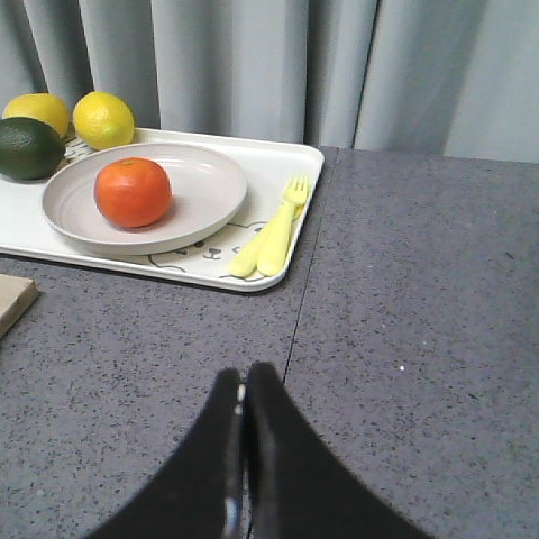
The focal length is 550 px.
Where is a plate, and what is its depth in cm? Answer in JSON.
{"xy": [209, 184], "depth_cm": 59.6}
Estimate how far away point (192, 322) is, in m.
0.42
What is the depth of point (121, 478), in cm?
31.9
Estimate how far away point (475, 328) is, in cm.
41.5
